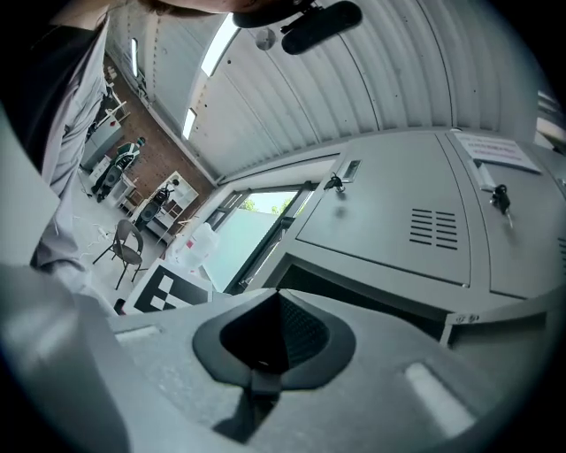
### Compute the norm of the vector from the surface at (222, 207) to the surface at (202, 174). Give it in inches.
Around 61.7 inches.

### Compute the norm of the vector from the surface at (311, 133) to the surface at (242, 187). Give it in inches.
Around 84.7 inches.

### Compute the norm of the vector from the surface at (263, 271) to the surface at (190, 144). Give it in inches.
Around 183.2 inches.

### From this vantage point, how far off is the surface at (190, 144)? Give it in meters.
Around 3.168 meters.

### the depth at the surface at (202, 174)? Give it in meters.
Around 3.729 meters.

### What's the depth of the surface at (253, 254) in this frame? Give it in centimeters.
Around 132.7 centimeters.

